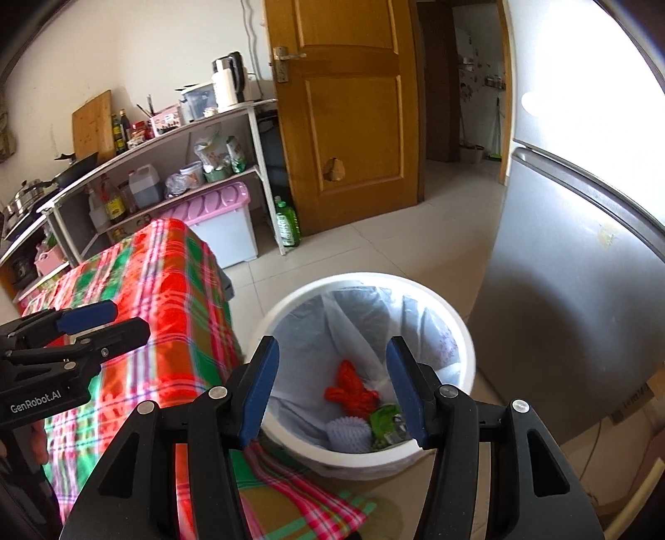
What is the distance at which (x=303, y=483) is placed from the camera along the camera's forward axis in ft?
0.663

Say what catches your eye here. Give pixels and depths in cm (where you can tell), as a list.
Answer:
- white trash bin [416, 286]: 31.7 cm
- green packet [385, 418]: 31.5 cm
- white foam net [349, 434]
- red wrapper [351, 384]: 37.5 cm
- plaid-clothed table [166, 290]: 29.5 cm

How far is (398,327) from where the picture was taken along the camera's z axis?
356 millimetres

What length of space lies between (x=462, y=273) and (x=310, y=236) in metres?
0.797

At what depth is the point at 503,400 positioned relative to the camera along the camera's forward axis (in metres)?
0.550

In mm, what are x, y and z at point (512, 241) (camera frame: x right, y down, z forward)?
(380, -80, 433)

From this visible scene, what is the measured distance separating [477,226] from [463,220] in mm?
96

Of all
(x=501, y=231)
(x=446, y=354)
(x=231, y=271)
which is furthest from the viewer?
(x=231, y=271)

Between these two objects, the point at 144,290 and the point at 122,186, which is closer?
the point at 144,290

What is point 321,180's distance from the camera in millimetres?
1211

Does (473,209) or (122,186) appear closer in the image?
(122,186)

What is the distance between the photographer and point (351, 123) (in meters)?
1.085

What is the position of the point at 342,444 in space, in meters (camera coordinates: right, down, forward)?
(0.015, 0.224, 0.295)

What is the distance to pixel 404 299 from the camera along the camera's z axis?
0.332 m

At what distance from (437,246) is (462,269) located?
0.204 m

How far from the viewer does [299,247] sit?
1.296 meters

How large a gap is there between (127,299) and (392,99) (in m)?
1.388

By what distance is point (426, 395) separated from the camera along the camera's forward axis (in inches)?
2.92
